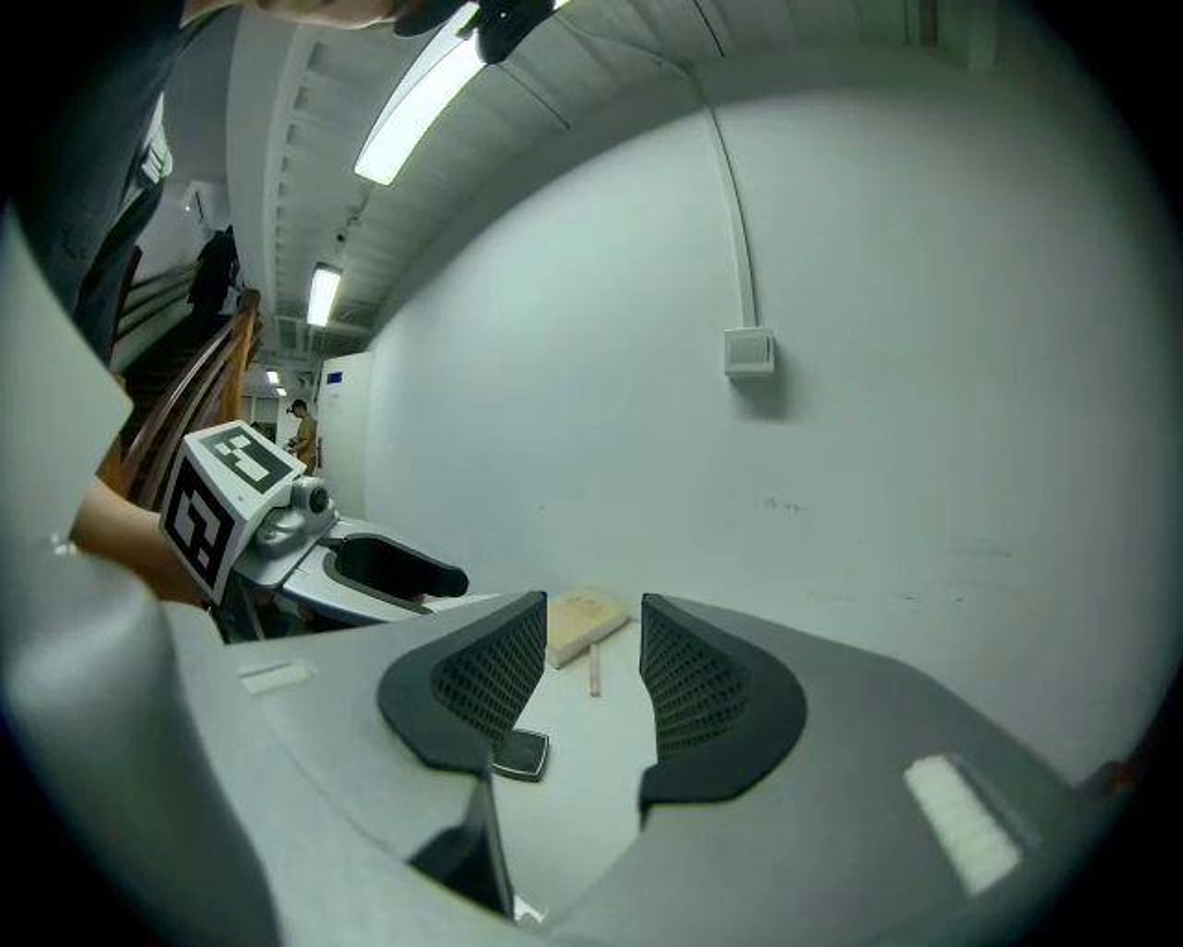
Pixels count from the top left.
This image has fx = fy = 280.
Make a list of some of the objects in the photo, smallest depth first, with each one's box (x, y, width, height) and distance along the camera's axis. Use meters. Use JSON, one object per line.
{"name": "white wall switch", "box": [725, 327, 51, 52], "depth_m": 0.430}
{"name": "yellow book", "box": [545, 588, 83, 80], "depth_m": 0.533}

